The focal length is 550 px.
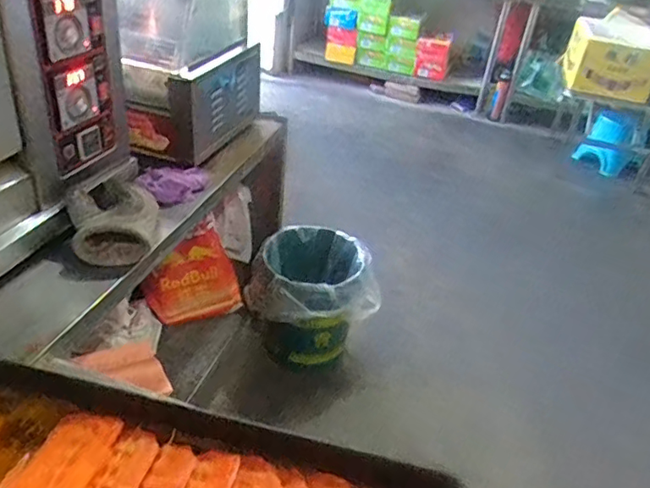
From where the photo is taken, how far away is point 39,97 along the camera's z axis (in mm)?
850

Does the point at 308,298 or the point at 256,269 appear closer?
the point at 308,298

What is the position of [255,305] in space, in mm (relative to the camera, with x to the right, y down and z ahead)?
(-197, 173, 1553)

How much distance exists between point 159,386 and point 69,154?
62.9 cm

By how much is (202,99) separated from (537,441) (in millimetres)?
1399

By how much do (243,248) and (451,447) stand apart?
91.7 centimetres

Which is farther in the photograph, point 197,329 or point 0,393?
point 197,329

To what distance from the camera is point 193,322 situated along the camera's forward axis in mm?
1560

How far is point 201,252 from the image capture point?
1.52 m

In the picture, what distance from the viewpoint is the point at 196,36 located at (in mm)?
1146

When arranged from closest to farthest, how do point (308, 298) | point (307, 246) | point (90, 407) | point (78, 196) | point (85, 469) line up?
point (85, 469), point (90, 407), point (78, 196), point (308, 298), point (307, 246)

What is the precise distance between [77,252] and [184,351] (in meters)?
0.66

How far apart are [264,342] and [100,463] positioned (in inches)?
42.68

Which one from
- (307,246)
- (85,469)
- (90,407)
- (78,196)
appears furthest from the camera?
(307,246)

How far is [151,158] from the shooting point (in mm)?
1181

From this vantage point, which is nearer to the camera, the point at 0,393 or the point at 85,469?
the point at 85,469

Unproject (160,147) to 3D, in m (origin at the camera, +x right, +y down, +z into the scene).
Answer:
(-0.363, -0.212, 1.217)

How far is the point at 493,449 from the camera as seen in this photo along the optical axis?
174.2 centimetres

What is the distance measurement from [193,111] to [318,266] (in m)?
0.69

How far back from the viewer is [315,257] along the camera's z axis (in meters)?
1.70

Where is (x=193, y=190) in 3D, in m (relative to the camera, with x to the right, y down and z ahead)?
(-0.273, -0.111, 1.143)

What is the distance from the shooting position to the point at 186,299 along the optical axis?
1542 mm

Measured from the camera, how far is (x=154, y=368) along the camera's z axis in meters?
1.34
